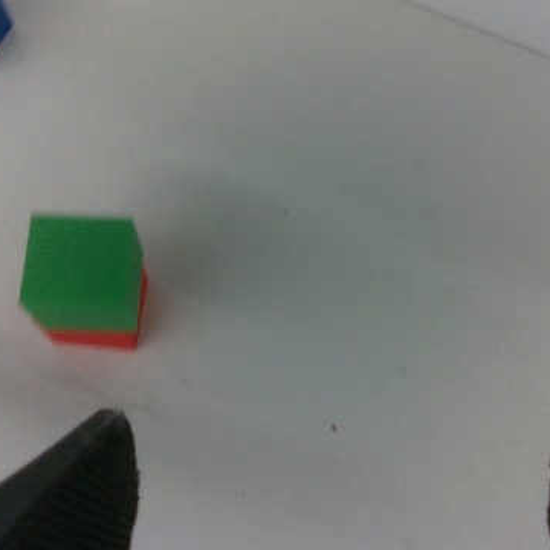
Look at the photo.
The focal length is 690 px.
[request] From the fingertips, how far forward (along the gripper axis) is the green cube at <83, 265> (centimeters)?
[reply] That'd be 23.5 cm.
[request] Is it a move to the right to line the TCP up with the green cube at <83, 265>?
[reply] no
